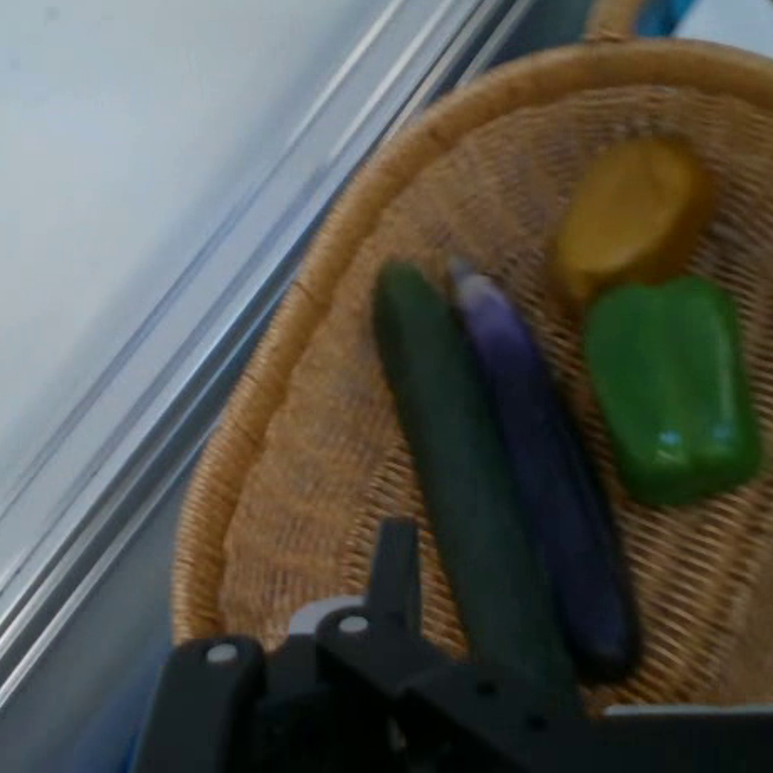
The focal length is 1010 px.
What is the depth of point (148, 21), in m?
0.544
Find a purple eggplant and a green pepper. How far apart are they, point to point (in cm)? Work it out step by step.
Purple eggplant: pixel (560, 491), depth ≈ 40.7 cm
Green pepper: pixel (661, 343), depth ≈ 39.7 cm
Difference in the image plane ≈ 7.0 cm
Depth difference = 40.7 - 39.7 = 1.0 cm
Total distance = √(difference in the image plane² + depth difference²) = √(7.0² + 1.0²) = 7.1 cm
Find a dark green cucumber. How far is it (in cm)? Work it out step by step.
Position in the image: (444, 415)
Edge pixels: (425, 495), (508, 469)
Size in pixels = √((508 - 425)² + (495 - 469)²) = 87 px
True size ≈ 3.5 cm
Depth = focal length · true size / size in pixels = 1010 · 3.5 / 87 = 40.6 cm
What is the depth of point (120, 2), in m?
0.529
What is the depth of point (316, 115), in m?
0.608
